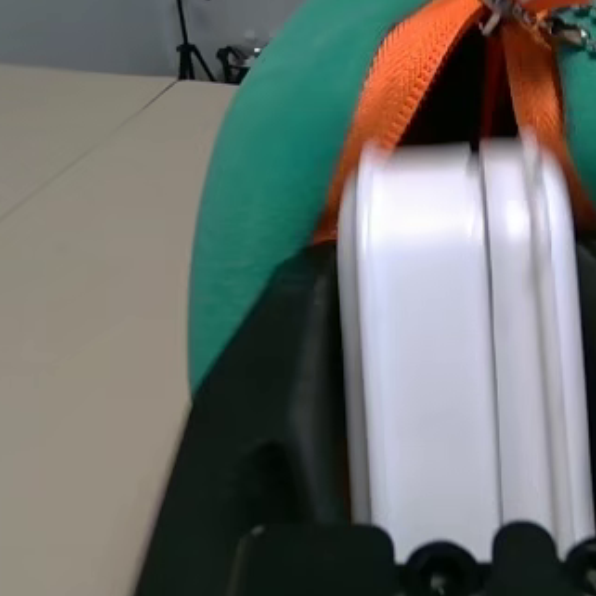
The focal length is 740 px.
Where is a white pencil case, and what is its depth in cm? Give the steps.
Position in the image: (465, 323)
Edge pixels: (345, 360), (582, 344)
Span in pixels = √((582 - 345)² + (360 - 344)²) = 238 px
True span ≈ 3.0 cm
Depth = focal length × true span / span in pixels = 740 × 3.0 / 238 = 9.3 cm
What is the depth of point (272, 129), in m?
0.119
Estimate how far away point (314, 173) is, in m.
0.115
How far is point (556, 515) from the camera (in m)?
0.088
